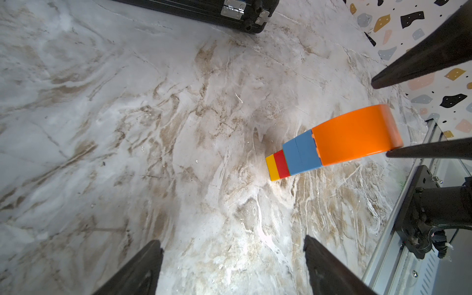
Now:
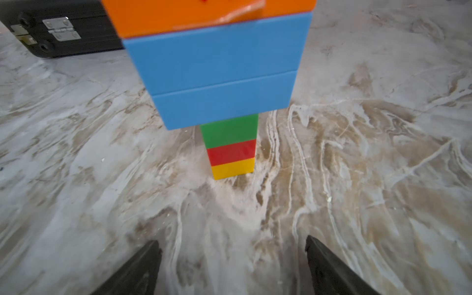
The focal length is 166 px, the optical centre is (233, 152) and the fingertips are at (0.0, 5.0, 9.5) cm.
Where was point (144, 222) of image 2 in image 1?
[240, 206]
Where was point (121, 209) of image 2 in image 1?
[224, 199]
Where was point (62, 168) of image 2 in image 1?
[165, 166]
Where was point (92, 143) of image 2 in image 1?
[180, 144]
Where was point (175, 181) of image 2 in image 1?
[250, 181]
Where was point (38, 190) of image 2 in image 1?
[156, 185]
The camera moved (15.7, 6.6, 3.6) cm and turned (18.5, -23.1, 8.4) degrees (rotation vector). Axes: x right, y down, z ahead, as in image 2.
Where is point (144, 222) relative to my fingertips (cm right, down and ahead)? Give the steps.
Same point in image 1: (240, 206)
Lens distortion: small
Without the rotation = (240, 206) rotated by (-18.5, 23.1, -8.4) degrees = (338, 280)
Shift in x = 338 - 144 = 194 px
Pixels from centre = 338 - 233 = 105 px
Depth = (focal length * move right - pixels from centre * move ahead) / shift = (166 * 15.7 - 105 * 3.6) / 194 = (2606.2 - 378) / 194 = 2228.2 / 194 = 11.5 cm
Right of the camera: about -6.2 cm
Down from the camera: about 4.5 cm
Offset = (right, down, depth) - fingertips = (-6.2, 4.5, 11.5) - (0.0, 5.0, 9.5) = (-6.2, -0.5, 2.0) cm
Is that point where the fingertips would close? no
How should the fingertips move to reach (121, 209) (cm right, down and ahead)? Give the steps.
Same point in image 1: (224, 199)
Lens distortion: small
Without the rotation = (224, 199) rotated by (-18.5, 23.1, -8.4) degrees = (312, 268)
Shift in x = 312 - 121 = 191 px
Pixels from centre = 312 - 233 = 79 px
Depth = (focal length * move right - pixels from centre * move ahead) / shift = (166 * 15.7 - 79 * 3.6) / 191 = (2606.2 - 284.4) / 191 = 2321.8 / 191 = 12.2 cm
Right of the camera: about -8.2 cm
Down from the camera: about 3.9 cm
Offset = (right, down, depth) - fingertips = (-8.2, 3.9, 12.2) - (0.0, 5.0, 9.5) = (-8.2, -1.1, 2.7) cm
Is that point where the fingertips would close? no
